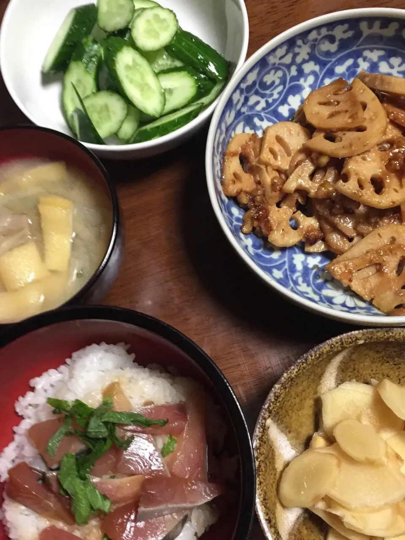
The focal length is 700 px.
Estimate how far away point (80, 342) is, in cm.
37.9
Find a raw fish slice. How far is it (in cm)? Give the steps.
Position in the image: (173, 495)
Endpoints: (140, 501), (223, 487)
Size in the image = √((223 − 140)² + (501 − 487)²) = 84 px
Real size ≈ 4.1 cm
Distance from the camera = focal length × real size ÷ size in the image = 700 × 4.1 ÷ 84 = 34.2 cm
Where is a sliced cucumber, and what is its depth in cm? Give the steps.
Position in the image: (80, 75)
Endpoints: (67, 124), (93, 38)
Size in the image = √((93 − 67)² + (124 − 38)²) = 90 px
Real size ≈ 5.6 cm
Distance from the camera = focal length × real size ÷ size in the image = 700 × 5.6 ÷ 90 = 43.6 cm
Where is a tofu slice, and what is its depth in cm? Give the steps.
Position in the image: (57, 231)
Endpoints: (55, 196), (59, 271)
Size in the image = √((59 − 55)² + (271 − 196)²) = 75 px
Real size ≈ 4.2 cm
Distance from the camera = focal length × real size ÷ size in the image = 700 × 4.2 ÷ 75 = 39.2 cm
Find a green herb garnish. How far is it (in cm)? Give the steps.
Position in the image: (97, 447)
Endpoints: (76, 522), (108, 396)
Size in the image = √((108 − 76)² + (522 − 396)²) = 130 px
Real size ≈ 6.5 cm
Distance from the camera = focal length × real size ÷ size in the image = 700 × 6.5 ÷ 130 = 35.0 cm
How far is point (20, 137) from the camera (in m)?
0.399
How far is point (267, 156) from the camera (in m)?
0.414
